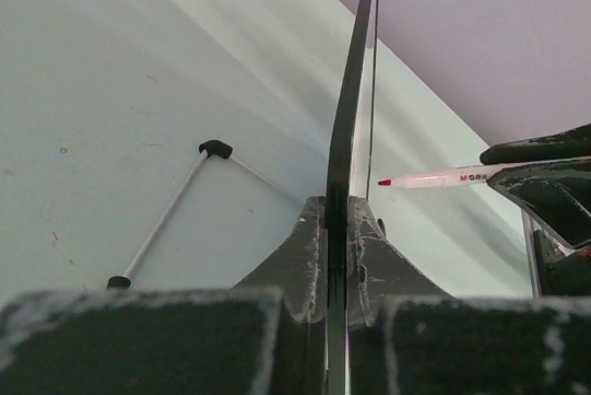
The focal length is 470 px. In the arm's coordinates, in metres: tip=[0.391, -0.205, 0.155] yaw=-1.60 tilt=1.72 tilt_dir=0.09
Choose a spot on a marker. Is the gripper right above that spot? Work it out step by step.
Marker: at (467, 174)
Where the gripper would land: (146, 382)
Error right in the image ~ 0.093 m
Error up in the image ~ 0.088 m
Image right, in the arm's axes = (cos(yaw), sin(yaw)) = (cos(-1.60), sin(-1.60)) = (-0.029, -1.000)
Image up, in the arm's axes = (-sin(yaw), cos(yaw)) = (1.000, -0.029)
Move = error right * image right + error up * image up = 0.093 * (-0.029, -1.000) + 0.088 * (1.000, -0.029) = (0.085, -0.096) m
Target = tip + move = (0.391, -0.205) + (0.085, -0.096) = (0.476, -0.301) m
Length of the move = sqrt(0.085**2 + (-0.096)**2) = 0.128 m
Lined up (within 0.02 m)? 0.128 >= 0.02, so no
